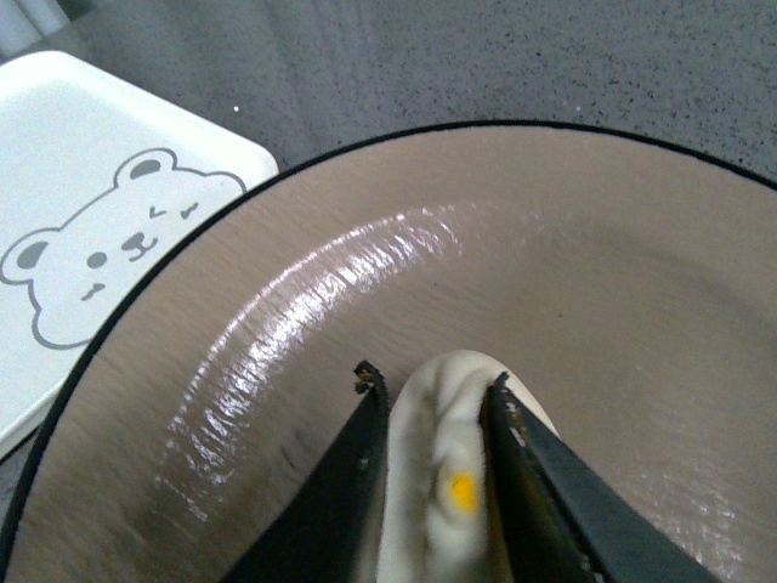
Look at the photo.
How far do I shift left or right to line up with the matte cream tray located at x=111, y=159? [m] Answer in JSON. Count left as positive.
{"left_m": 0.169}
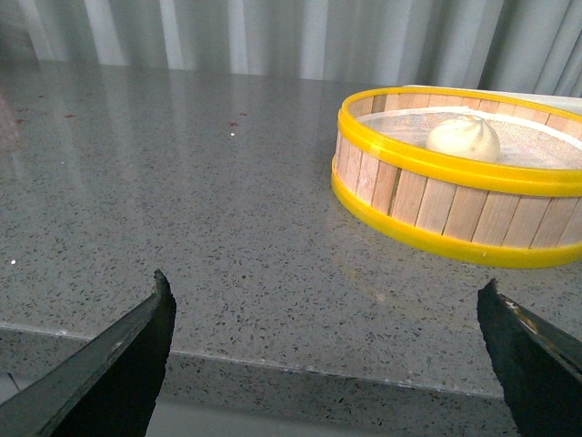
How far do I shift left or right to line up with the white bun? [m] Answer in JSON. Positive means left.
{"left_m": -0.128}
